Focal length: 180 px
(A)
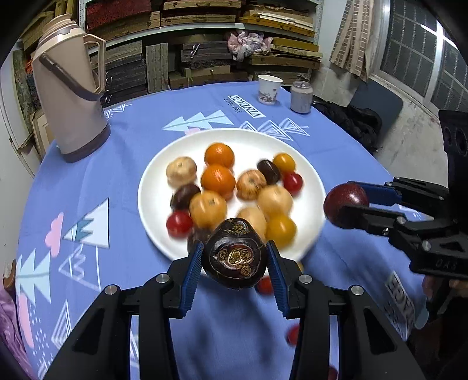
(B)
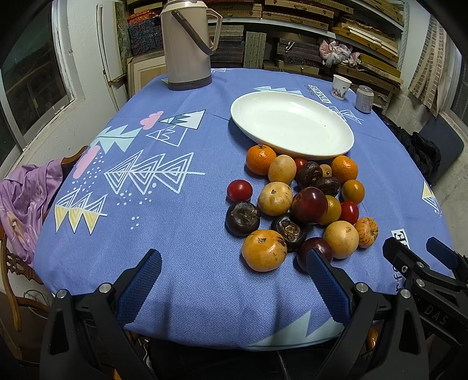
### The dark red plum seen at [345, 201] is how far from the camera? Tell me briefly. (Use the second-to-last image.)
11.6 centimetres.

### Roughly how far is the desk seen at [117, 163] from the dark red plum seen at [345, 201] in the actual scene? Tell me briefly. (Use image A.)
About 36.8 centimetres apart.

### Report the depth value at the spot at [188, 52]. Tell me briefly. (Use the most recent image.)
About 39.6 centimetres.

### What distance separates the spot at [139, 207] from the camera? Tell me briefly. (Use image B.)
Roughly 22.7 centimetres.

